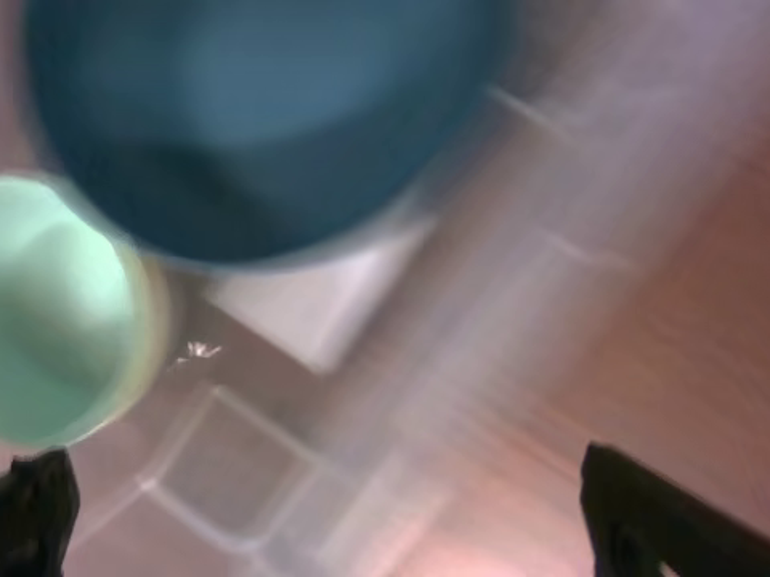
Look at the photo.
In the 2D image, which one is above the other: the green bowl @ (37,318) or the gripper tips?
the green bowl @ (37,318)
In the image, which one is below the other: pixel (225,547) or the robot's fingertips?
pixel (225,547)
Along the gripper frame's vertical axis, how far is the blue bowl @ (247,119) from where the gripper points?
up 0.042 m
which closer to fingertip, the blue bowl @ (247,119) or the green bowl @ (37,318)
blue bowl
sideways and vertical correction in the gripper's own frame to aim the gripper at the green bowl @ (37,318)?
left 0.147 m and down 0.056 m
